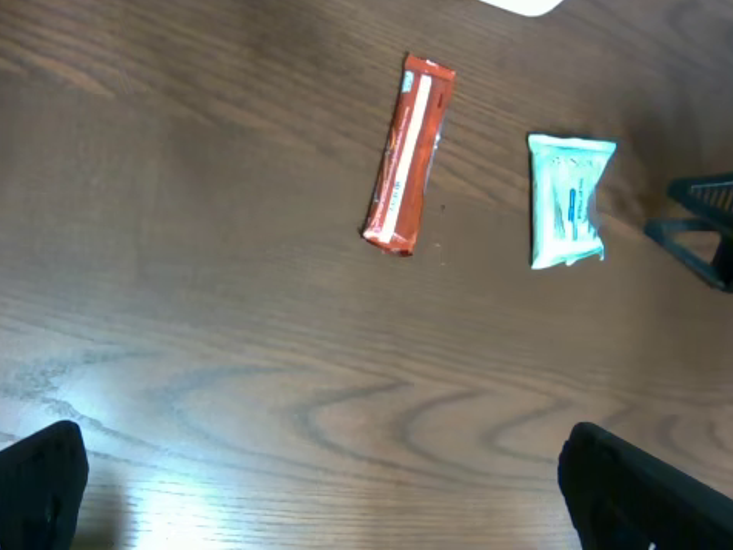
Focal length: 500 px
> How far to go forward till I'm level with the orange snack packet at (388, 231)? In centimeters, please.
Roughly 34.1cm.
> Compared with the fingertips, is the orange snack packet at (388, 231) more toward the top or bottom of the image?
Top.
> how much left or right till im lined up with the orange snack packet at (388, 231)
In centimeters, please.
Right 6.0cm.
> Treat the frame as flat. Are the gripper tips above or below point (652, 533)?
Above.
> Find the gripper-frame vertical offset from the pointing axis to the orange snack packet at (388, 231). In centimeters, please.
Down 8.8cm.
